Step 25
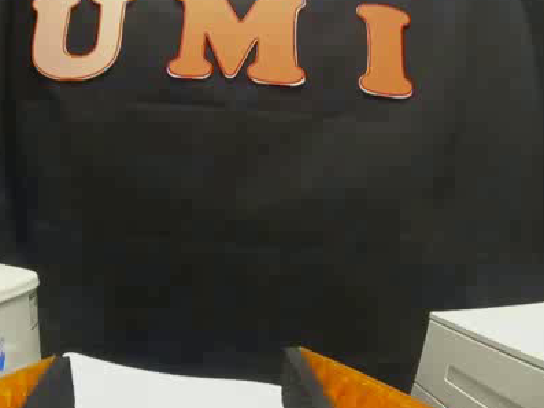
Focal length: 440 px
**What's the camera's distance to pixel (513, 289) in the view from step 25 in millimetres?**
~1251 mm

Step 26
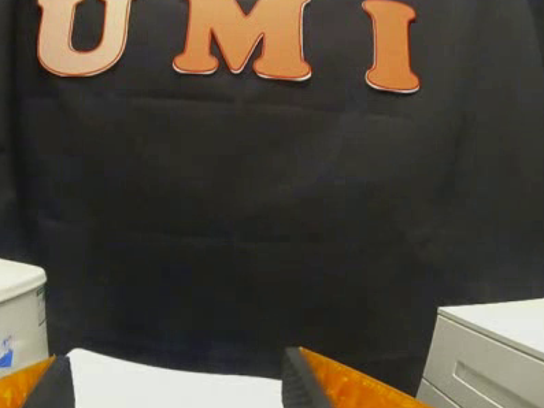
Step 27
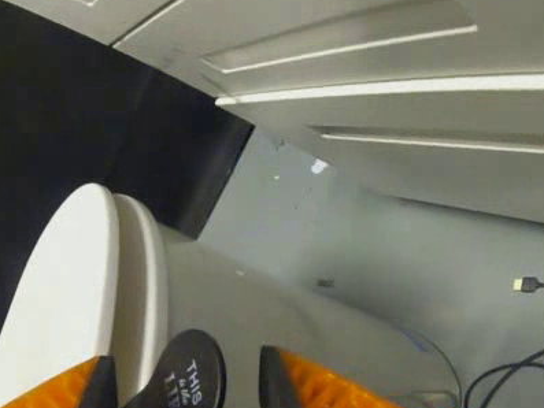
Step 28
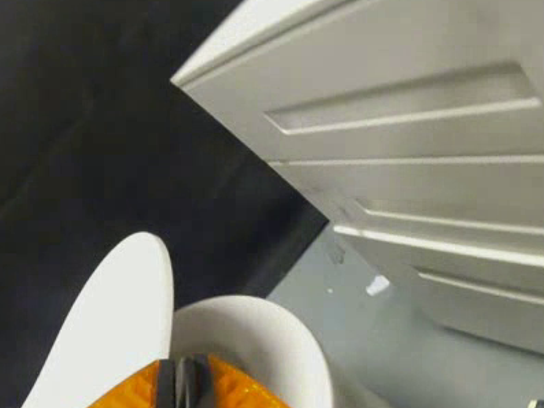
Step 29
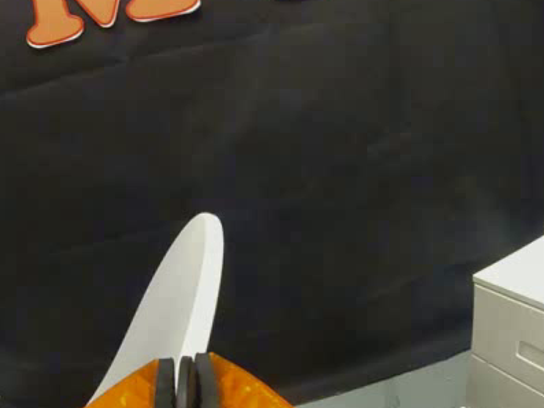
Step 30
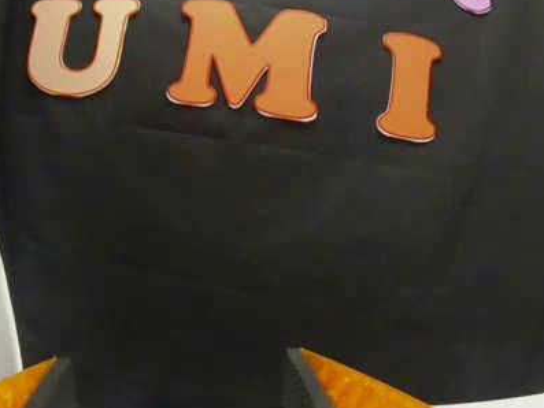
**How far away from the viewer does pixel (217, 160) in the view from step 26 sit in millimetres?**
~1145 mm

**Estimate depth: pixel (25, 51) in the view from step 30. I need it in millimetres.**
~1004 mm

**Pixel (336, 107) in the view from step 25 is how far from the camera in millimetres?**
~1159 mm

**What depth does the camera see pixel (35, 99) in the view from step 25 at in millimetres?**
~1103 mm

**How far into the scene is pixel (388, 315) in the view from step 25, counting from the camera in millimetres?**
~1225 mm

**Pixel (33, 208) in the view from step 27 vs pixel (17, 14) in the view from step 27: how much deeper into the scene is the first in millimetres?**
~156 mm

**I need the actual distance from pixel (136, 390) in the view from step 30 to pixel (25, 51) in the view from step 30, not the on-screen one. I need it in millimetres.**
~1170 mm

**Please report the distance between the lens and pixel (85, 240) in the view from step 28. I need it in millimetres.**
~965 mm

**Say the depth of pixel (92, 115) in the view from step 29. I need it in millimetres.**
~842 mm

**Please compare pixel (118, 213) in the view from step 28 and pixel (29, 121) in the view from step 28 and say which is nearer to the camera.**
pixel (29, 121) in the view from step 28

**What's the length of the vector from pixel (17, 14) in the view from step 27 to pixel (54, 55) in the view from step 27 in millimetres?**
~146 mm

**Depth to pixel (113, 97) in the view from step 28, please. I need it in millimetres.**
~932 mm

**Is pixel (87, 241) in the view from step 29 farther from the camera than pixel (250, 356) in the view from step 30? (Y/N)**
N

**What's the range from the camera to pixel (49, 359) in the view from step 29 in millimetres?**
~988 mm

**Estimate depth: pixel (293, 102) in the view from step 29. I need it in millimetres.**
~930 mm

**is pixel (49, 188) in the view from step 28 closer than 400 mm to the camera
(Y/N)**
N

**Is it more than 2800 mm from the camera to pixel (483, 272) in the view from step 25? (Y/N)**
N

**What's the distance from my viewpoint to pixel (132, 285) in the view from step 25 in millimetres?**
~1174 mm

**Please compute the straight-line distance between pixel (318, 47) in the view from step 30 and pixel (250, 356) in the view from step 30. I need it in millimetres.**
~921 mm

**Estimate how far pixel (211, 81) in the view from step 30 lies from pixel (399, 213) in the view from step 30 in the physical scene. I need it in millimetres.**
~591 mm

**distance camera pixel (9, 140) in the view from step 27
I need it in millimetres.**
~849 mm

